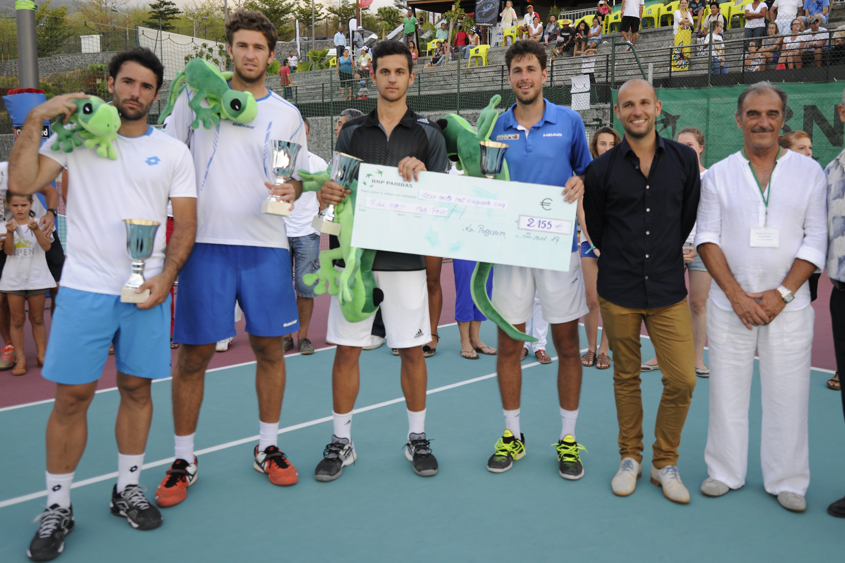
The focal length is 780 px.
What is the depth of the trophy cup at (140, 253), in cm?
270.6
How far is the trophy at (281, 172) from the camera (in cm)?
310.3
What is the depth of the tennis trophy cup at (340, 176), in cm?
332.0
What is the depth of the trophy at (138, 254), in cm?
270.6
